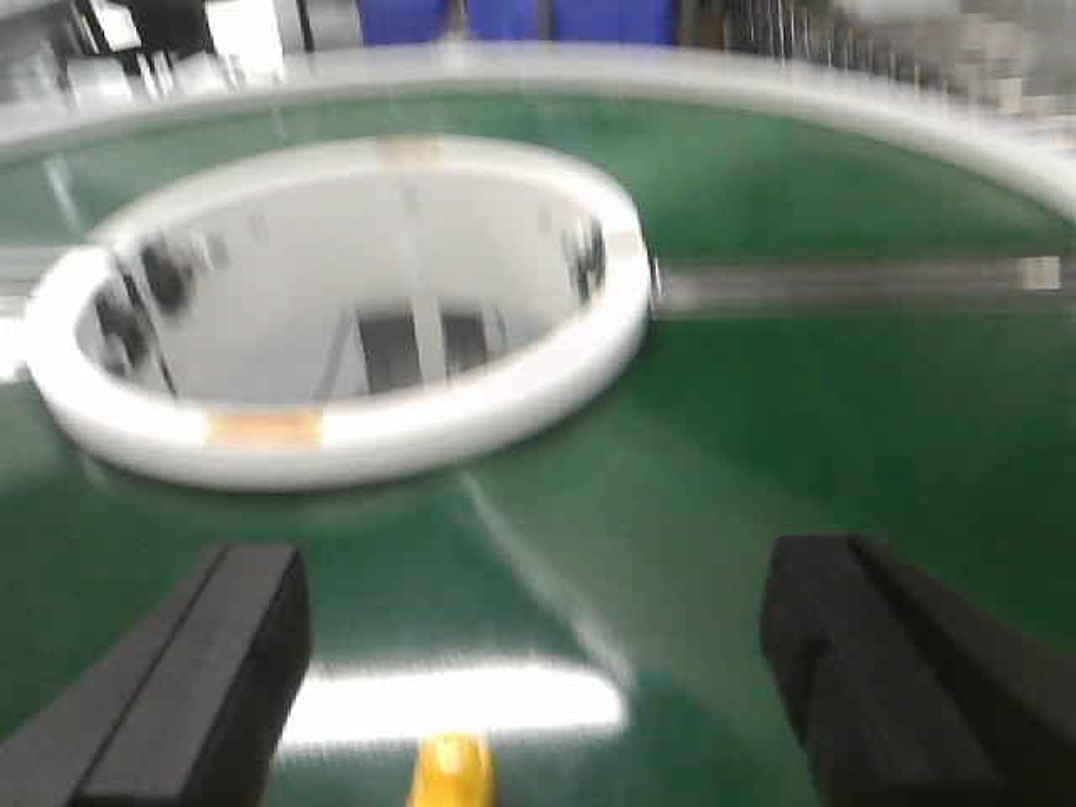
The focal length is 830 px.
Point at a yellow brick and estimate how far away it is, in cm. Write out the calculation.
Location: (451, 775)
Opposite edges: (414, 769), (493, 769)
Size in the image = 493 - 414 = 79 px
Actual size ≈ 3.6 cm
Distance = focal length · actual size / size in the image = 830 · 3.6 / 79 = 37.8 cm
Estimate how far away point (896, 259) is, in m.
0.866
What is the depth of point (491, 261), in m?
1.141
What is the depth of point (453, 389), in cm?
62.8
